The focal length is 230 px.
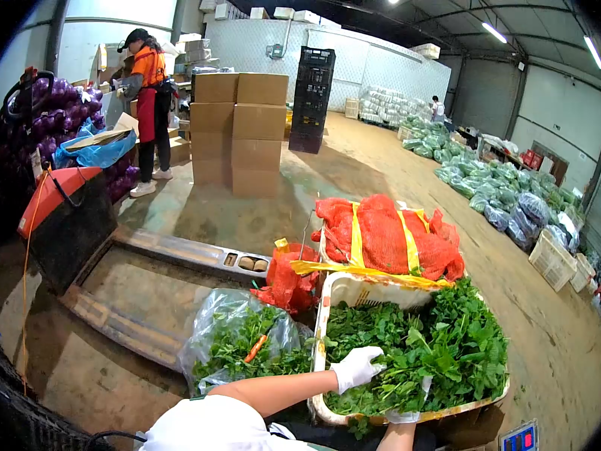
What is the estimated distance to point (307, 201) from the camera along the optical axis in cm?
172.1

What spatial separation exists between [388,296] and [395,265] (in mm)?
114

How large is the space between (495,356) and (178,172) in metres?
2.243

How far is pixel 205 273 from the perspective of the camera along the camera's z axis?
1.013m

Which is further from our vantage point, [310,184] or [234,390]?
[310,184]

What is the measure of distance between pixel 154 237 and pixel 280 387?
1.119 meters

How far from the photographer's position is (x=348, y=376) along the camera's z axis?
32.5 cm

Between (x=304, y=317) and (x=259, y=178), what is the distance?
1012 mm

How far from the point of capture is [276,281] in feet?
2.729

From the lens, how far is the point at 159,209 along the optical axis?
1358mm

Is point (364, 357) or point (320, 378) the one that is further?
point (364, 357)

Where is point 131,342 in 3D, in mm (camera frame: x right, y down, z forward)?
(-635, 430, 602)

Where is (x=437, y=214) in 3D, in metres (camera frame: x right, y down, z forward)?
(0.715, -0.060, 1.057)

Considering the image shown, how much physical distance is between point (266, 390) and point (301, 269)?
508 mm

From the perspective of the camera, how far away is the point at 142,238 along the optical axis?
1035 mm

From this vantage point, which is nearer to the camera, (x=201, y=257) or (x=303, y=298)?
(x=303, y=298)

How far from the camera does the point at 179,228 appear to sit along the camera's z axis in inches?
49.68

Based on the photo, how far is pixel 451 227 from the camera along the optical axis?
0.927 metres

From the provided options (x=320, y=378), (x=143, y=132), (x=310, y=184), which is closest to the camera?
(x=320, y=378)

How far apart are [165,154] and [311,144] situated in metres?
1.600

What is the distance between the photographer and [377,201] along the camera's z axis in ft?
3.345

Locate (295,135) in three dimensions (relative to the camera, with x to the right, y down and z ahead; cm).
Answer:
(-5.4, -101.3, 245.1)

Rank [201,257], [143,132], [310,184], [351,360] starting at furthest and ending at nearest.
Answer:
[310,184] → [143,132] → [201,257] → [351,360]
